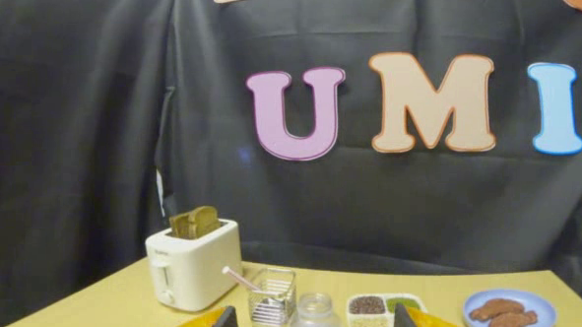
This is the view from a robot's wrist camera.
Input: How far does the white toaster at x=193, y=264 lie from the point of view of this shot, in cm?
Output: About 53 cm.
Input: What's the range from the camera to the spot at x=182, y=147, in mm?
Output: The depth is 1039 mm.
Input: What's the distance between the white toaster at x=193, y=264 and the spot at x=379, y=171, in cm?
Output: My estimate is 53 cm.
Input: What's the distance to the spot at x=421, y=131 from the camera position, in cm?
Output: Roughly 78 cm from the viewpoint.
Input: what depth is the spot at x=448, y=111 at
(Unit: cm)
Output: Close to 75 cm.
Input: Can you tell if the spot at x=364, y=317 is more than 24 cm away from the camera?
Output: yes
